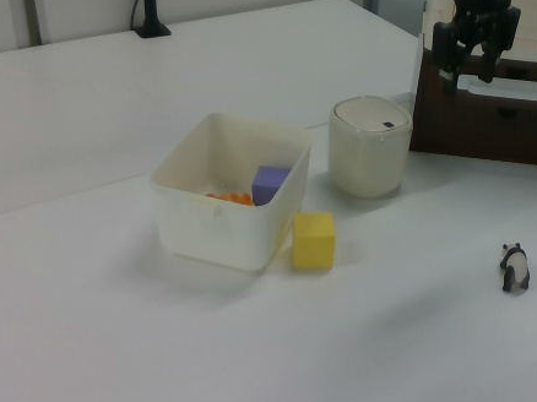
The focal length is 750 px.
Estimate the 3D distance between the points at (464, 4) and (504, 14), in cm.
7.9
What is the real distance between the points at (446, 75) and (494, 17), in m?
0.10
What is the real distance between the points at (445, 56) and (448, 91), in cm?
6.1
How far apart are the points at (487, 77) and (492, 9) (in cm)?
13.4
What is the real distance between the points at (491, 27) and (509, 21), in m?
0.04
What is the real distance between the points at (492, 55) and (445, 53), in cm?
10.5
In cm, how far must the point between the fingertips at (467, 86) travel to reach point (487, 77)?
3.4
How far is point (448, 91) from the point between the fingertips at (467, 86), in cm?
4.7
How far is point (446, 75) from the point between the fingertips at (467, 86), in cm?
5.3
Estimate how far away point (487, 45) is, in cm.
103.0
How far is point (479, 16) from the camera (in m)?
0.96
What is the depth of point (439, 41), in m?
0.96
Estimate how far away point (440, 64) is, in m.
0.97
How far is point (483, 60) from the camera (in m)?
1.04
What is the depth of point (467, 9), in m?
0.94
